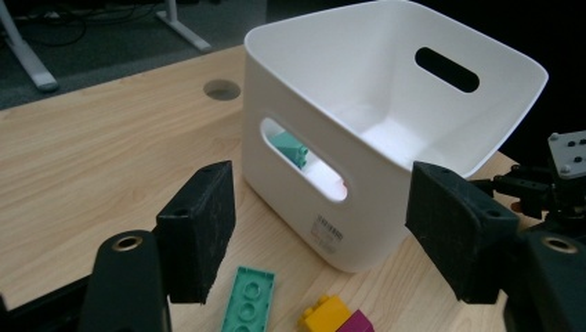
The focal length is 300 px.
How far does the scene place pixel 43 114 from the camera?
32.2 cm

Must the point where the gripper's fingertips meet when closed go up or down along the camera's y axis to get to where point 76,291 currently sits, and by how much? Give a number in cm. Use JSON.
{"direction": "down", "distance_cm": 1.8}

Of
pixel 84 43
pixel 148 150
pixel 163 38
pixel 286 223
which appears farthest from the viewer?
pixel 163 38

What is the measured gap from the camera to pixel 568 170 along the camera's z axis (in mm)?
227

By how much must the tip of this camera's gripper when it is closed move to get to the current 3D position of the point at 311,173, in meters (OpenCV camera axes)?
(0.011, 0.000, 0.222)

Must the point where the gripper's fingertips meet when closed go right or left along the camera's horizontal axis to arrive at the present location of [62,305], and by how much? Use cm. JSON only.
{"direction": "left", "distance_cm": 5.5}

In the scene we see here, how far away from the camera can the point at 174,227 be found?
0.225ft

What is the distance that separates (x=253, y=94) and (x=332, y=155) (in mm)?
77

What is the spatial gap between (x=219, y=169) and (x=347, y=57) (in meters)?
0.294

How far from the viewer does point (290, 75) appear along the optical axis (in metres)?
0.290

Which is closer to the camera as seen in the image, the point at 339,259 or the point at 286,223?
the point at 339,259

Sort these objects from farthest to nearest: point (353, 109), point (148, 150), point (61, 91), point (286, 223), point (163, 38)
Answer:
point (163, 38)
point (61, 91)
point (353, 109)
point (148, 150)
point (286, 223)

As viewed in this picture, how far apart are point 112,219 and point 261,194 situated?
0.434ft

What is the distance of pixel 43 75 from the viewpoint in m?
1.222

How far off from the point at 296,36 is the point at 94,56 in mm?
1585

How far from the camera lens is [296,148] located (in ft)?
1.021

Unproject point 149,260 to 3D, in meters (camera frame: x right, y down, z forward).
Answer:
(-0.029, 0.019, 0.061)

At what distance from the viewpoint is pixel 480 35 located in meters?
0.313

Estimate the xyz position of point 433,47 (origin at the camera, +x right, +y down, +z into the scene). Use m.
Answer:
(0.165, -0.140, 0.351)

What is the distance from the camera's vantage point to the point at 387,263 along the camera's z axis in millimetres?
284

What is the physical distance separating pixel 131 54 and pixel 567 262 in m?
1.796

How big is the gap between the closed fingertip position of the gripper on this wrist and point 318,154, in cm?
8.2

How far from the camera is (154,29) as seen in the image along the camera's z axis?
1708 mm

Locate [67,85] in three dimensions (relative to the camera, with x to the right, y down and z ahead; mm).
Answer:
(-972, -350, 1277)

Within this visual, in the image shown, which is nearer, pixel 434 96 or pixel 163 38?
pixel 434 96

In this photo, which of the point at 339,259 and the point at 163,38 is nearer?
the point at 339,259

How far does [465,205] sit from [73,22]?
2106 mm
